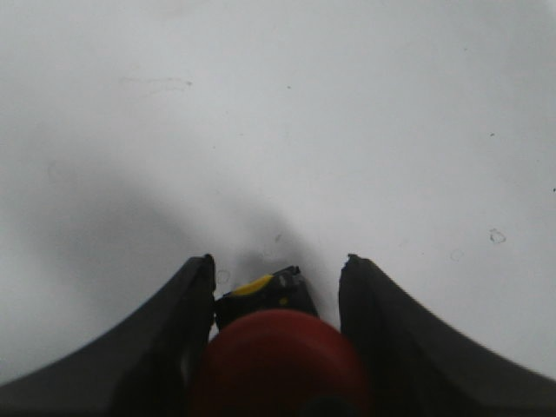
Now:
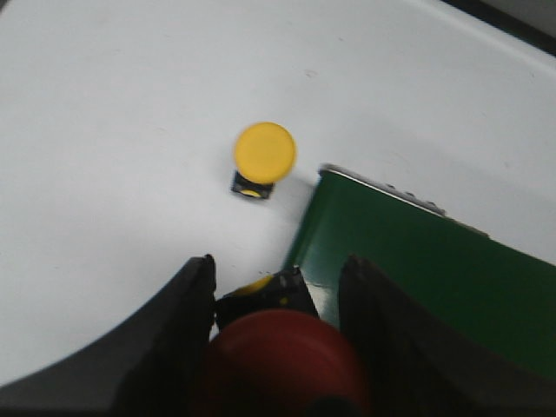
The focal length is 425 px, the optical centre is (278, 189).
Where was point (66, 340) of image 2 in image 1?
out of view
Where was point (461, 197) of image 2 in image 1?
out of view
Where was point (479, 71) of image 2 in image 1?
out of view
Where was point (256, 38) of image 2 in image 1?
[438, 152]
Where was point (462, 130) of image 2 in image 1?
out of view
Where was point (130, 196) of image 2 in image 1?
hidden
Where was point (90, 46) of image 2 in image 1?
[149, 62]
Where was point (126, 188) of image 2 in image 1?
hidden
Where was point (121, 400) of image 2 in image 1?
on the gripper
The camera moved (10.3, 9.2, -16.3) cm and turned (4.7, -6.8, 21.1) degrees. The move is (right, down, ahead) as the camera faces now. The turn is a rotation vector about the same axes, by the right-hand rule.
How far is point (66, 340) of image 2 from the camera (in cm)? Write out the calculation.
Same point in image 1: out of view, so can't triangulate
Estimated depth: about 28.7 cm
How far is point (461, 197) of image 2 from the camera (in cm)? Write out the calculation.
Same point in image 1: out of view, so can't triangulate
Estimated depth: about 34.5 cm
